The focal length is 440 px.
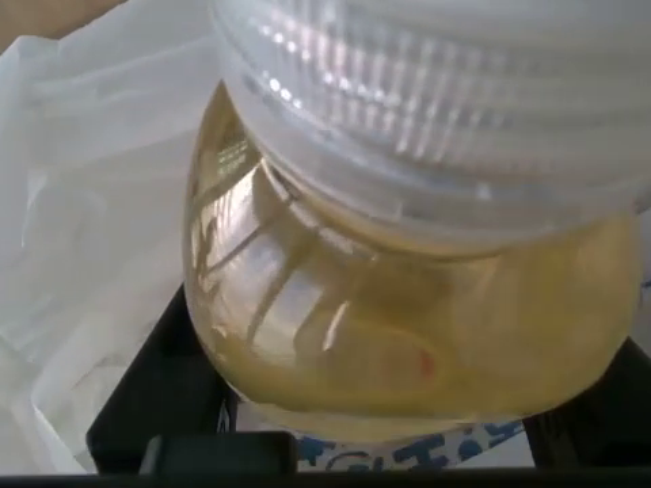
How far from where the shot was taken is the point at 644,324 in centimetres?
18.7

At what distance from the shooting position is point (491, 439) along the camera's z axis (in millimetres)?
172

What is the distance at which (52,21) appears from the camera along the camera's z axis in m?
0.416

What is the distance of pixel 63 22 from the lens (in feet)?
1.377
